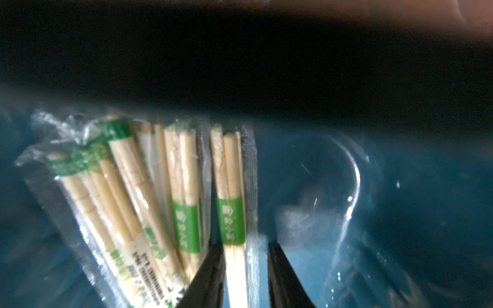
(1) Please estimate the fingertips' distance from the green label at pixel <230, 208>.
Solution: 31 mm
